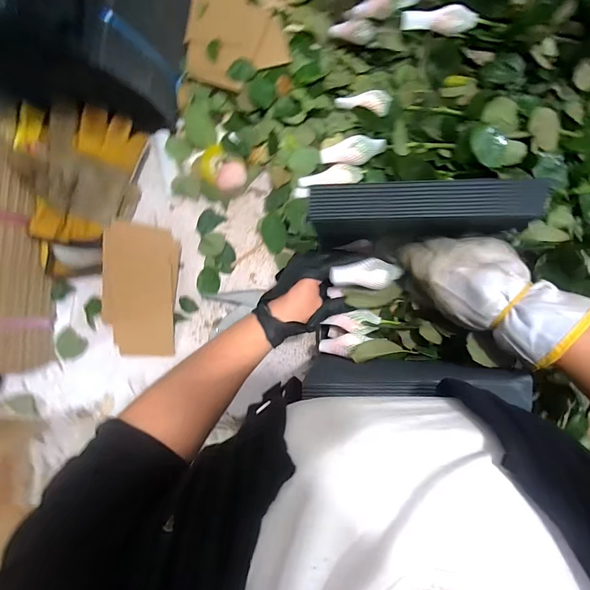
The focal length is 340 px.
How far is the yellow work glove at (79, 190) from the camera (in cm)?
47.4
